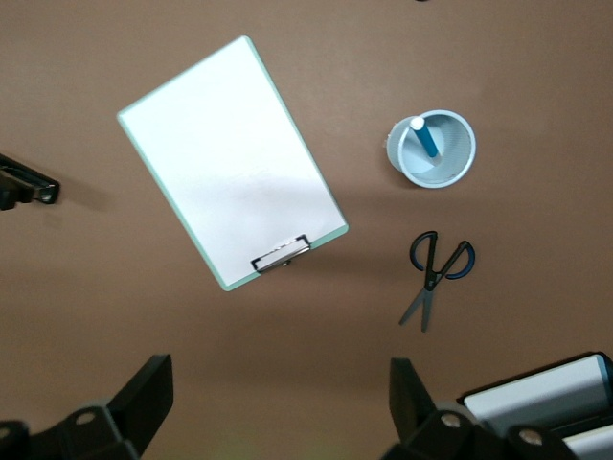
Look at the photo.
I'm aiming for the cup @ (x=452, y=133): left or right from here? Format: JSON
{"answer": "right"}
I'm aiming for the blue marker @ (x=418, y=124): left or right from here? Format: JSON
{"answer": "right"}
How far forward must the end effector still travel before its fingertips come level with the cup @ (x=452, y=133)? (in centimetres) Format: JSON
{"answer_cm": 32.5}
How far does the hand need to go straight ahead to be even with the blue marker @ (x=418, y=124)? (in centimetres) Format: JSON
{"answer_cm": 26.1}
